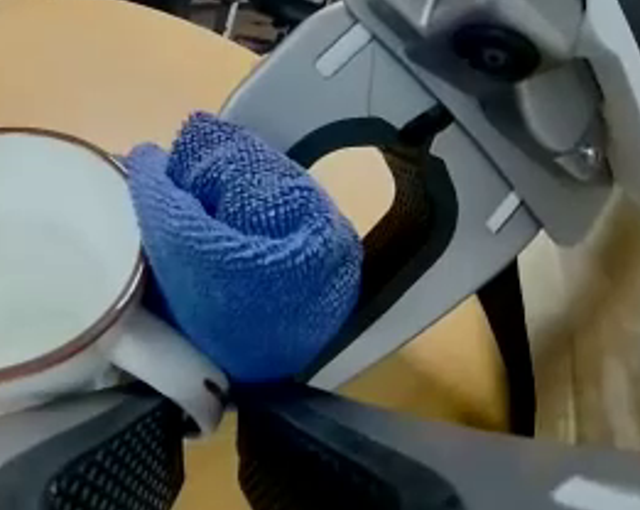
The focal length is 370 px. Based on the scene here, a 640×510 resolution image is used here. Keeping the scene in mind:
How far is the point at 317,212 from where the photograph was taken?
6.7 centimetres

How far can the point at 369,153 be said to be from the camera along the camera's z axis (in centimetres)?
37.4

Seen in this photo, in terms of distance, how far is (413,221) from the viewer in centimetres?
12.2

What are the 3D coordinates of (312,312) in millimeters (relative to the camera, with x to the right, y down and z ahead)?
(-1, 11, 73)

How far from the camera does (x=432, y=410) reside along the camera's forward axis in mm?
213

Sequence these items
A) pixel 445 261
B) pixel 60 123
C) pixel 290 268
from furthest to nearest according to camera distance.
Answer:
1. pixel 60 123
2. pixel 445 261
3. pixel 290 268

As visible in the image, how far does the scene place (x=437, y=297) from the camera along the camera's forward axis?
119 mm

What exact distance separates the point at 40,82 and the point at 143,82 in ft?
0.314

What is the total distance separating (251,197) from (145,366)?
0.052 metres

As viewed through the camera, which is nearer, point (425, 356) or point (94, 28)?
point (425, 356)

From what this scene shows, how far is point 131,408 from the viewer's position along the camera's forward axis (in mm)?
76

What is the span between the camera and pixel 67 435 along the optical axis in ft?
0.198

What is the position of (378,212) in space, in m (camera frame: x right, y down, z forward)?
(0.049, -0.035, 0.314)

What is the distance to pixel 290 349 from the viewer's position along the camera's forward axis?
0.077m

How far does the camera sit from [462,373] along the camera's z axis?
23.9cm

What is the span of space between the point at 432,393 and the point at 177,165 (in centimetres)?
20.3

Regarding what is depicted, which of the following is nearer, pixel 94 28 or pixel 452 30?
pixel 452 30

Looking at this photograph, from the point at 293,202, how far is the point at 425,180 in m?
0.055

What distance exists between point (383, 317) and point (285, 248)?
6.4 cm

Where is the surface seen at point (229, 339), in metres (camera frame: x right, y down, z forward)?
(-0.017, 0.017, 0.071)

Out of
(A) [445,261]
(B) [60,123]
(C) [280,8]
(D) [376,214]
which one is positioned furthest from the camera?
(C) [280,8]

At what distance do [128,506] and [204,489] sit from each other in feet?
0.252

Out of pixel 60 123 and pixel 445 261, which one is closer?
pixel 445 261
